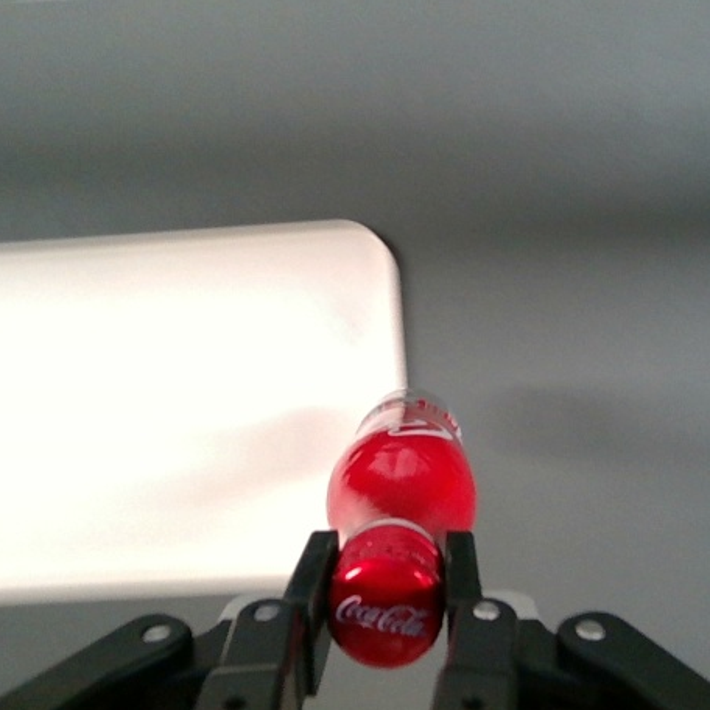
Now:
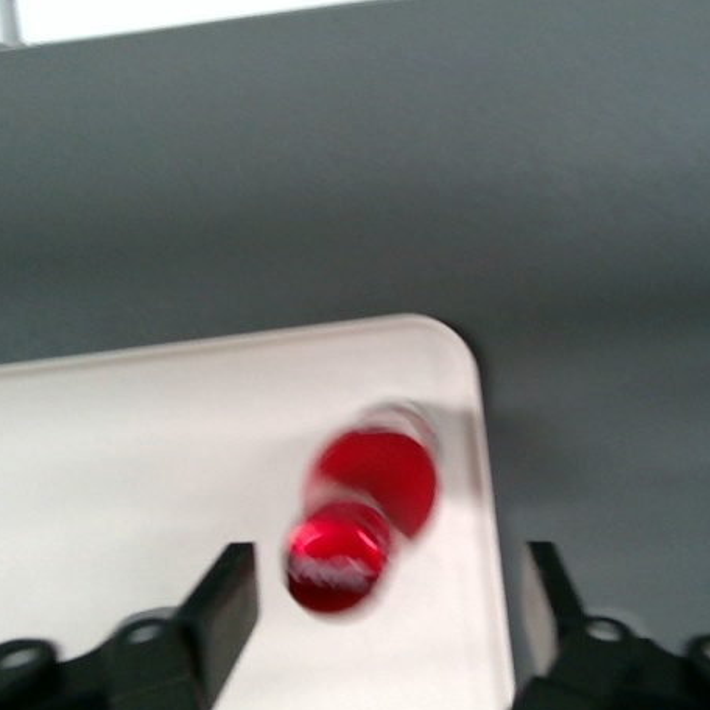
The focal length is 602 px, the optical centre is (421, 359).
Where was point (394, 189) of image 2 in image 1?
[341, 124]
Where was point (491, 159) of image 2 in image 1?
[417, 105]
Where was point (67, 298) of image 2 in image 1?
[83, 193]
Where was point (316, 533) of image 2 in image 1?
moved
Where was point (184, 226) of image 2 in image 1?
[176, 142]
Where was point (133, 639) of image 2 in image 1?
on the gripper
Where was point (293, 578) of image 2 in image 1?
moved
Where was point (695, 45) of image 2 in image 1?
[583, 25]
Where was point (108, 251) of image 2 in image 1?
[116, 158]
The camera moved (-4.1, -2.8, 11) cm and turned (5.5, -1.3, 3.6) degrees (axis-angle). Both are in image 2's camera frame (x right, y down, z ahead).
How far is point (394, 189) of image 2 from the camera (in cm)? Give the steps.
Same point in image 1: (341, 124)
Lens distortion: small
With the camera's turn undone = (341, 124) rotated by (-5.5, 1.3, -3.6) degrees = (345, 194)
Parallax in x = 345 − 394 = -49 px
Pixels from centre = 345 − 421 = -76 px
Depth = (focal length × move right − pixels from centre × move ahead) ÷ parallax = (602 × (-4.1) − (-76) × 11) ÷ (-49) = (-2468.2 − (-836)) ÷ (-49) = -1632.2 ÷ (-49) = 33.3 cm
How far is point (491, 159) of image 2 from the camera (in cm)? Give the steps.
Same point in image 1: (417, 105)
Lens distortion: small
With the camera's turn undone = (417, 105) rotated by (-5.5, 1.3, -3.6) degrees = (417, 171)
Parallax in x = 417 − 491 = -74 px
Pixels from centre = 417 − 421 = -4 px
Depth = (focal length × move right − pixels from centre × move ahead) ÷ parallax = (602 × (-4.1) − (-4) × 11) ÷ (-74) = (-2468.2 − (-44)) ÷ (-74) = -2424.2 ÷ (-74) = 32.8 cm
